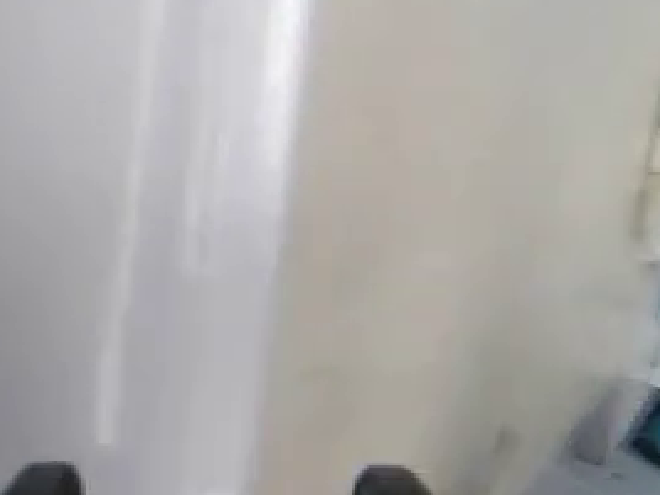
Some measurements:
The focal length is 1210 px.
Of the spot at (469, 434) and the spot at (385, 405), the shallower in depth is the spot at (385, 405).
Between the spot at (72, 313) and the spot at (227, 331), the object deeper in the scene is the spot at (227, 331).
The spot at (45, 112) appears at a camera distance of 18.6cm.
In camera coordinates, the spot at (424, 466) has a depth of 44.6cm.
